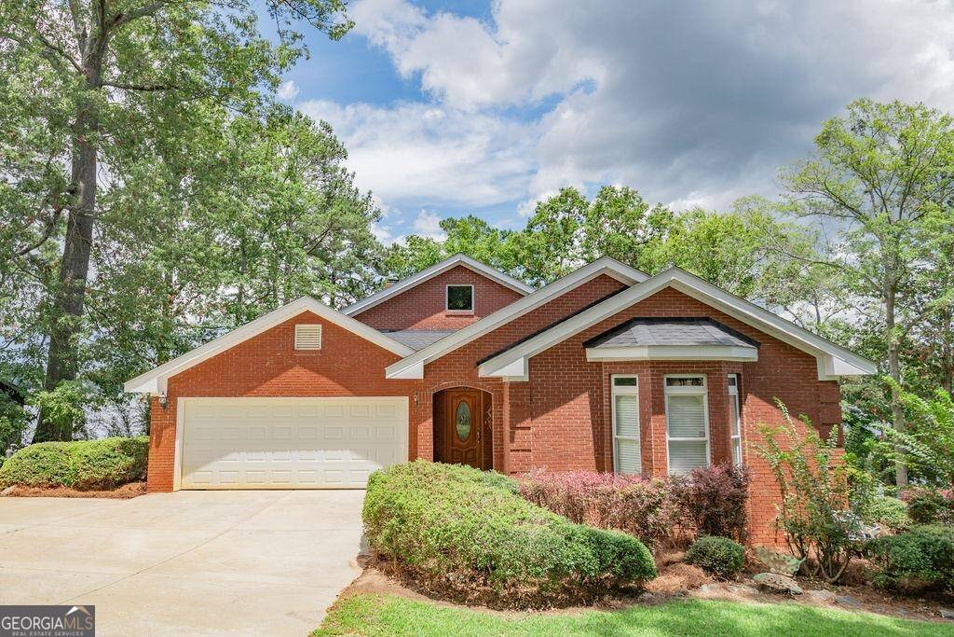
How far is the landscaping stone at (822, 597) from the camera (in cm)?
665.6
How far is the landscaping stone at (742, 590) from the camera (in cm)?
680.9
